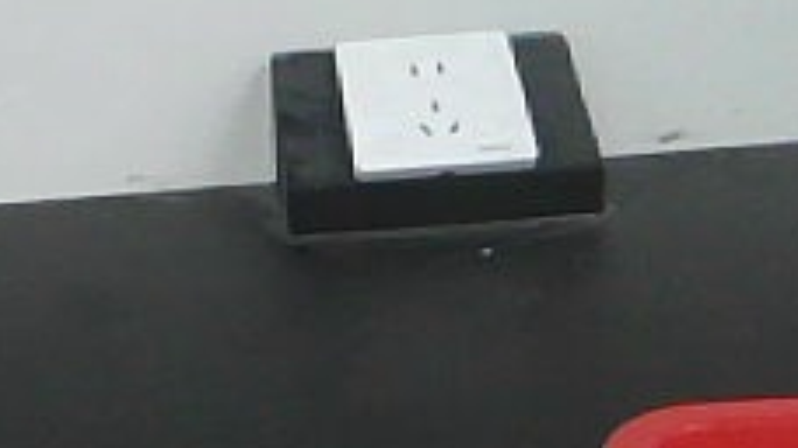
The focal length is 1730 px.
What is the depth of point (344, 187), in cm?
80.6
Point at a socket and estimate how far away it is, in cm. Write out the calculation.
Position in the image: (432, 103)
Opposite edges: (346, 113), (527, 98)
Span in pixels = sqrt((527 - 346)**2 + (113 - 98)**2) = 182 px
Actual span ~ 8.7 cm
Distance = focal length * actual span / span in pixels = 1730 * 8.7 / 182 = 82.7 cm
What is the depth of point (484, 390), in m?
0.638
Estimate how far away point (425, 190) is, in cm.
80.5
